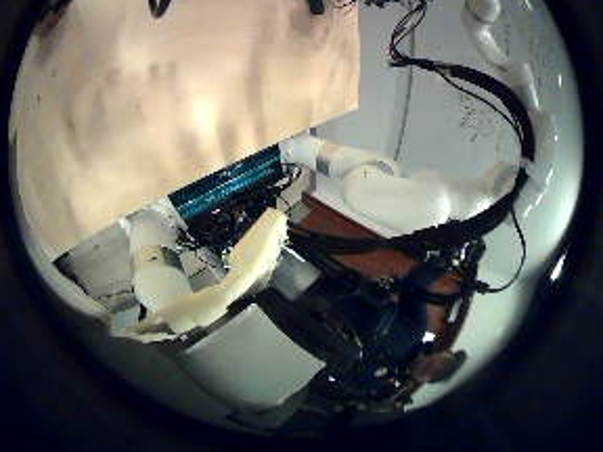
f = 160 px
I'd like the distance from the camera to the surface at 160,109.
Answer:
It's about 14.3 centimeters away.
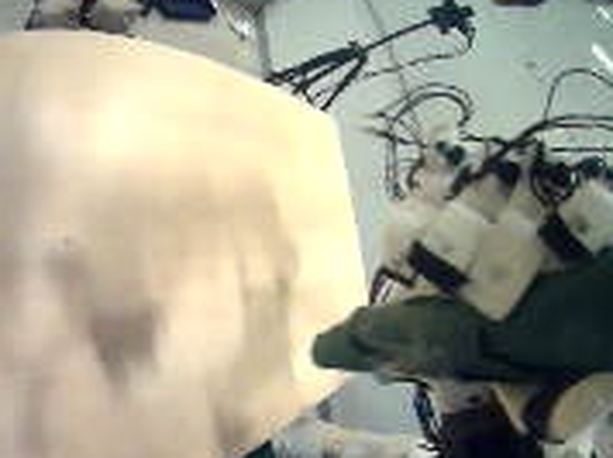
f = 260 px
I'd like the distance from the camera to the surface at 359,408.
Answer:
It's about 119.4 centimeters away.
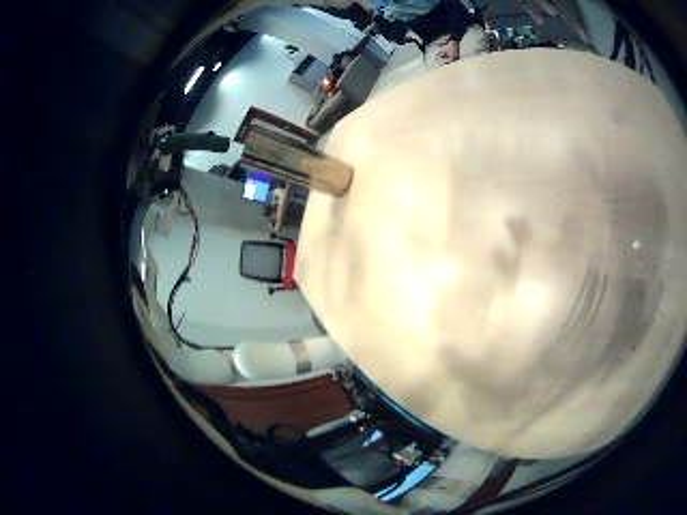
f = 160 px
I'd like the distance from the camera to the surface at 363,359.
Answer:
It's about 27.2 centimeters away.
